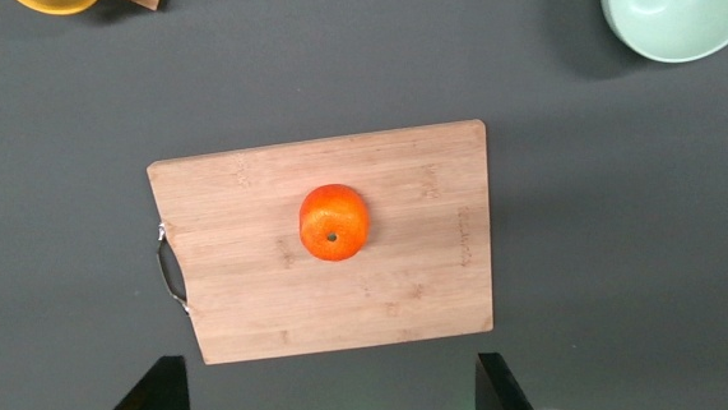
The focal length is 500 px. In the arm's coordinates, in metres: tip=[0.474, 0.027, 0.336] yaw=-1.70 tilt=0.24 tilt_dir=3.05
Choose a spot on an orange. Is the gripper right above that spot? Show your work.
Orange: at (333, 216)
Spot straight below the gripper: (350, 153)
Offset right in the image ≈ -0.016 m
Offset up in the image ≈ -0.043 m
Image right, in the arm's axes = (cos(yaw), sin(yaw)) = (cos(-1.70), sin(-1.70)) = (-0.129, -0.992)
Image up, in the arm's axes = (-sin(yaw), cos(yaw)) = (0.992, -0.129)
Move = offset right × image right + offset up × image up = -0.016 × (-0.129, -0.992) + (-0.043) × (0.992, -0.129) = (-0.041, 0.021) m
Goal = tip + move = (0.474, 0.027) + (-0.041, 0.021) = (0.433, 0.048) m
Length of the move = √((-0.041)² + 0.021²) = 0.046 m
Lined up (within 0.02 m)? 0.046 ≥ 0.02, so no
